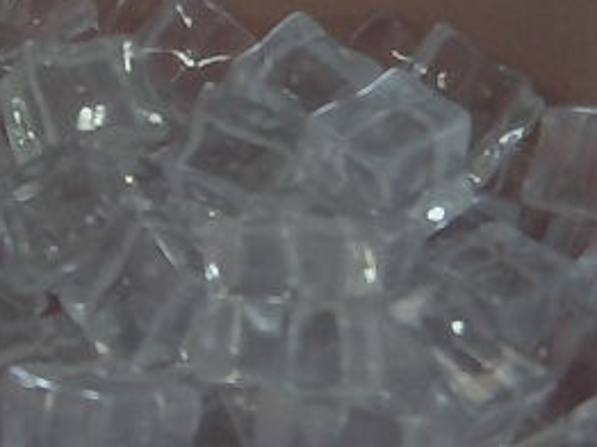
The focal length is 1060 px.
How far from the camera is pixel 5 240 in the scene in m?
0.181

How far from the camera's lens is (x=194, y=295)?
17.2 centimetres

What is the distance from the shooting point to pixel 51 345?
17.0 cm

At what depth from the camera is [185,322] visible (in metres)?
0.169

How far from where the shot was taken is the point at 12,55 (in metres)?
0.220

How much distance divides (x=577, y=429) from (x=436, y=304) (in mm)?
28

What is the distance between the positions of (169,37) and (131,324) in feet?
0.294

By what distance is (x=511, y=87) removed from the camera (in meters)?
0.227

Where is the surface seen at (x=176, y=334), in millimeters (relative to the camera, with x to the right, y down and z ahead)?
(-19, 17, 168)

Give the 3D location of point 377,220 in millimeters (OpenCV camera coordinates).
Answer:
(13, -1, 181)

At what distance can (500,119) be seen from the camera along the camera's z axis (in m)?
0.222

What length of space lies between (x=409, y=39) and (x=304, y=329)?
9.5 centimetres

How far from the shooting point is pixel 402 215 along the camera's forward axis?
0.180 meters

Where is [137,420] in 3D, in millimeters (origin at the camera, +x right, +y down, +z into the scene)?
(-23, 28, 155)

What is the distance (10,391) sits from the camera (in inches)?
6.19
